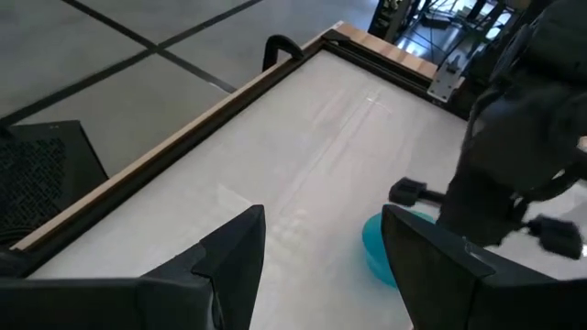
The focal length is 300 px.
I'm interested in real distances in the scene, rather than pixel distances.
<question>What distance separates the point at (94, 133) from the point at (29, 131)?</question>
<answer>They're about 821 mm apart.</answer>
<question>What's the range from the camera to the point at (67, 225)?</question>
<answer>It's 360 mm away.</answer>
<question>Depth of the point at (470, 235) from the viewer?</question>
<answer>It's about 283 mm away.</answer>
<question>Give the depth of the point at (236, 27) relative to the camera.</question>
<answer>About 2501 mm from the camera.</answer>
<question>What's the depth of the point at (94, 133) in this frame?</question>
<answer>Depth: 1509 mm.</answer>
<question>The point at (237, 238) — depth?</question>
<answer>Estimated at 78 mm.</answer>
